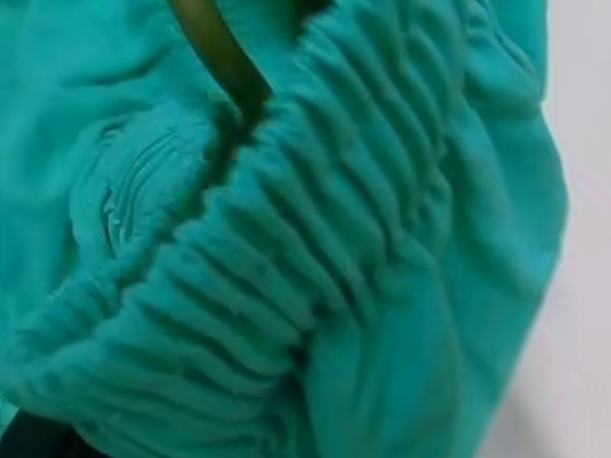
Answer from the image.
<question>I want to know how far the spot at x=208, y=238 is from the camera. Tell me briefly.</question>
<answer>Roughly 2.5 inches from the viewpoint.</answer>
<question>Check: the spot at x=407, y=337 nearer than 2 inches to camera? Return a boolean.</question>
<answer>False</answer>
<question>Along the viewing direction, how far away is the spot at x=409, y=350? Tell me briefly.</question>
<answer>About 2.8 inches.</answer>
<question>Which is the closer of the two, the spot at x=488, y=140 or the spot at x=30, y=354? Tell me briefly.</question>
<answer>The spot at x=30, y=354.</answer>
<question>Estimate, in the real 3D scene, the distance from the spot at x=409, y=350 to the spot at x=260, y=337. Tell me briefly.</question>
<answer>Approximately 0.6 inches.</answer>
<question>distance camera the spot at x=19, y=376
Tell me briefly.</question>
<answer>It's about 2.6 inches away.</answer>
